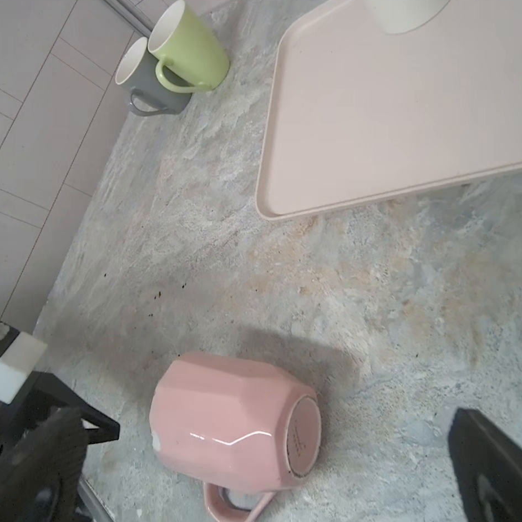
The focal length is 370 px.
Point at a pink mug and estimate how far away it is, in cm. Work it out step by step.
Location: (233, 415)
Endpoints: (176, 359), (294, 487)
Span in pixels = sqrt((294 - 176)^2 + (487 - 359)^2) = 174 px
True span: about 12.7 cm
Depth = focal length * true span / span in pixels = 370 * 12.7 / 174 = 27.0 cm
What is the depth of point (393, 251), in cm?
30.3
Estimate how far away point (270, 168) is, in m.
0.441
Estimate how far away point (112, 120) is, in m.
0.869
